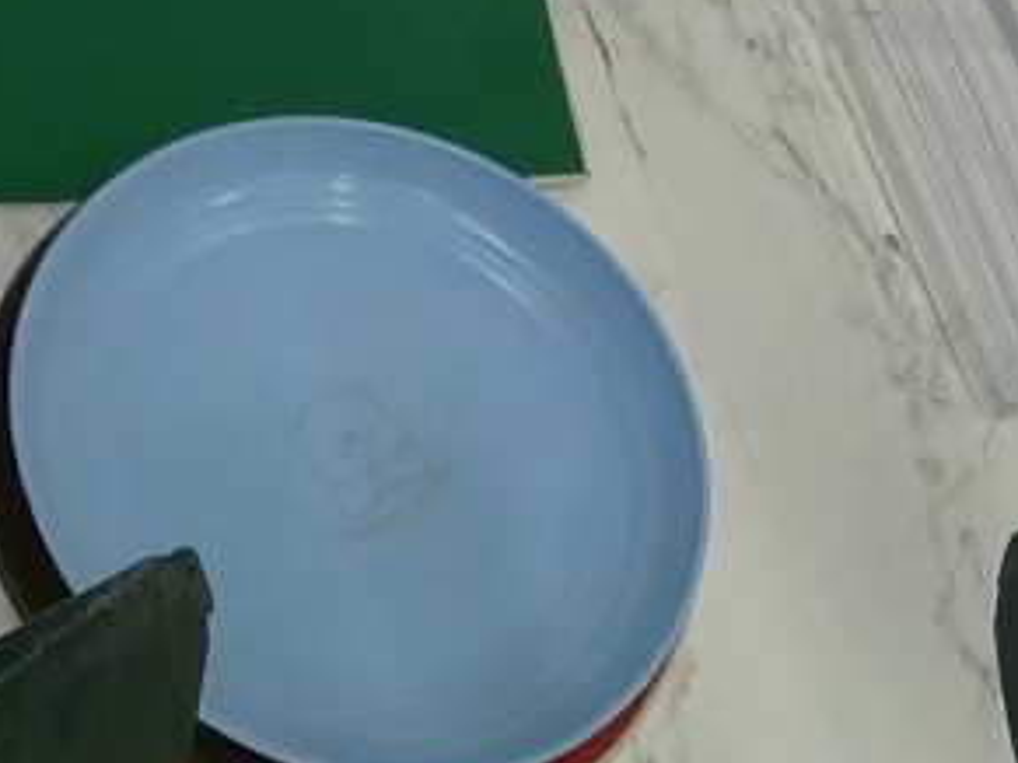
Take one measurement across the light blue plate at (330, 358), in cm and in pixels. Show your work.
Real size ≈ 19.7 cm
Edge pixels: (104, 185), (624, 705)
Size in pixels = √((624 - 104)² + (705 - 185)²) = 735 px
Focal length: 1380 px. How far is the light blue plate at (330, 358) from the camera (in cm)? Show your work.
Distance = focal length · real size / size in pixels = 1380 · 19.7 / 735 = 37.0 cm
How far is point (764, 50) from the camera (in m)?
0.616
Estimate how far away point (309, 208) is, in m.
0.409
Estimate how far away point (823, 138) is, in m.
0.606
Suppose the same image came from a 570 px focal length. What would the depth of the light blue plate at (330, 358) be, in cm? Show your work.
Distance = focal length · real size / size in pixels = 570 · 19.7 / 735 = 15.3 cm
